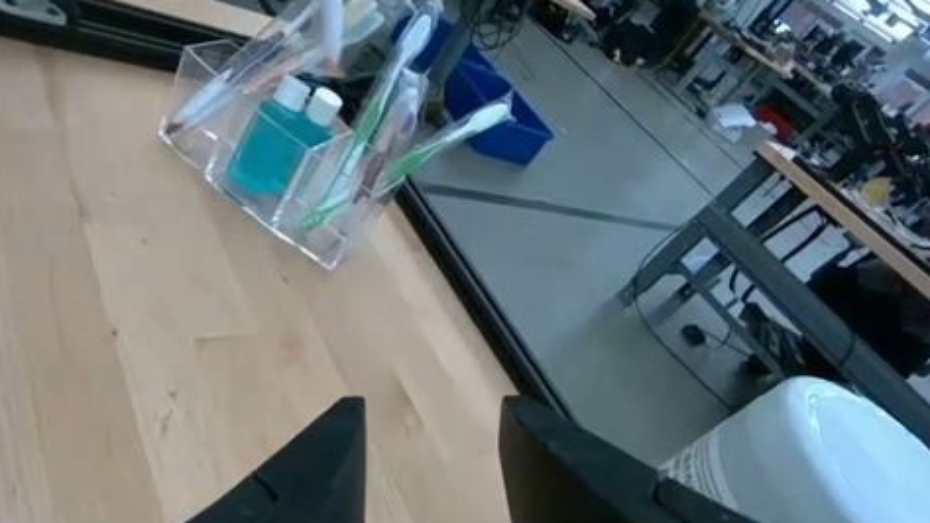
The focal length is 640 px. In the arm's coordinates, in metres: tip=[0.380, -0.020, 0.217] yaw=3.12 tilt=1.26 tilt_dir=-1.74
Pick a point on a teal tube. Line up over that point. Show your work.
Teal tube: at (270, 152)
Going straight down, the gripper lands: below the image
Error right in the image ≈ -0.024 m
Error up in the image ≈ 0.378 m
Image right, in the arm's axes = (cos(yaw), sin(yaw)) = (cos(3.12), sin(3.12)) = (-1.000, 0.022)
Image up, in the arm's axes = (-sin(yaw), cos(yaw)) = (-0.022, -1.000)
Move = error right * image right + error up * image up = -0.024 * (-1.000, 0.022) + 0.378 * (-0.022, -1.000) = (0.016, -0.379) m
New position = tip + move = (0.380, -0.020) + (0.016, -0.379) = (0.396, -0.399) m
Length of the move = sqrt(0.016^2 + (-0.379)^2) = 0.379 m
Lined up already (within 0.02 m)? 0.379 >= 0.02, so no
